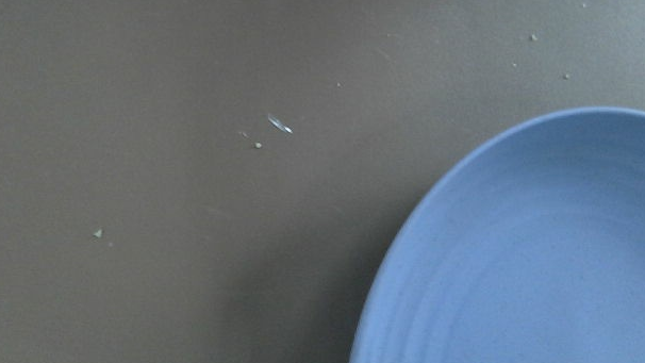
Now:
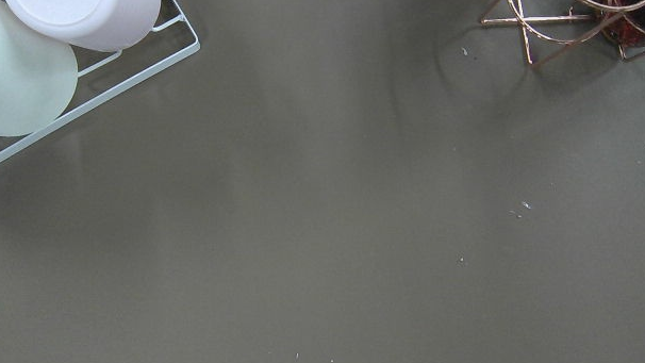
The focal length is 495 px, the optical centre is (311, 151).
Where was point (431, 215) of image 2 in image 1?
[37, 125]
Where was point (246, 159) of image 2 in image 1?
out of view
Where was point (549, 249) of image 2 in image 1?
[319, 222]
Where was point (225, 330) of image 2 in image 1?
out of view
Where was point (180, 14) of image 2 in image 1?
out of view
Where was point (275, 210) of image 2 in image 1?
out of view
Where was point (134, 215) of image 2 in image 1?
out of view
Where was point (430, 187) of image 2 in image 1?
[47, 61]
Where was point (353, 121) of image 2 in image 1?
out of view
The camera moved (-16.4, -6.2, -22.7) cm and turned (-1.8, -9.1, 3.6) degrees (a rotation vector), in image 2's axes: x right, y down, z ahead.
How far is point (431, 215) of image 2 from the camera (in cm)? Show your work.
Same point in image 1: (37, 125)
Lens distortion: small
Without the rotation = (37, 125) rotated by (1.8, 9.1, -3.6) degrees = (130, 125)
Shift in x = 130 − 431 = -301 px
Pixels from centre = 130 − 311 = -181 px
Depth = (focal length × move right − pixels from centre × move ahead) / shift = (495 × (-16.4) − (-181) × (-22.7)) / (-301) = (-8118 − 4108.7) / (-301) = -12226.7 / (-301) = 40.6 cm
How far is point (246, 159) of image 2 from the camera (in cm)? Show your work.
Same point in image 1: out of view, so can't triangulate
Estimated depth ≈ 40.1 cm
